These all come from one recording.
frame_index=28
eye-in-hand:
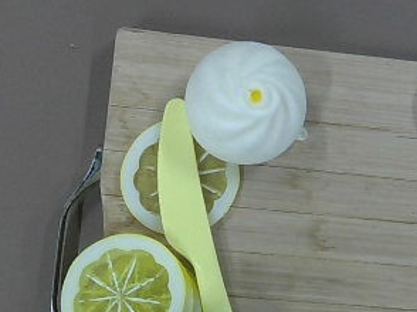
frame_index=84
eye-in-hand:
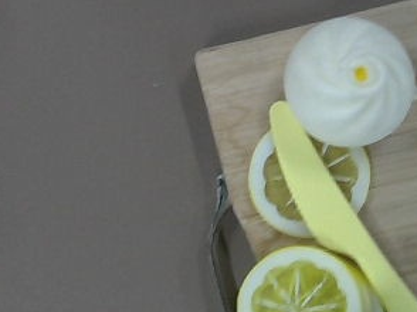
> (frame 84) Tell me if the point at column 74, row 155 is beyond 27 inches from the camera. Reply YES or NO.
NO
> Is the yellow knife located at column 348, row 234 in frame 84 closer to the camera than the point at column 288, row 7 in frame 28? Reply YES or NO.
YES
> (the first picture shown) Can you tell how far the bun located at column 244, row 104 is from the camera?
11.8 inches
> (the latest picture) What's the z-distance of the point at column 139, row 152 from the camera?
13.4 inches
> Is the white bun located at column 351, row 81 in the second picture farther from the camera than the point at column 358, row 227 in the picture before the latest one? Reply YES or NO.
NO
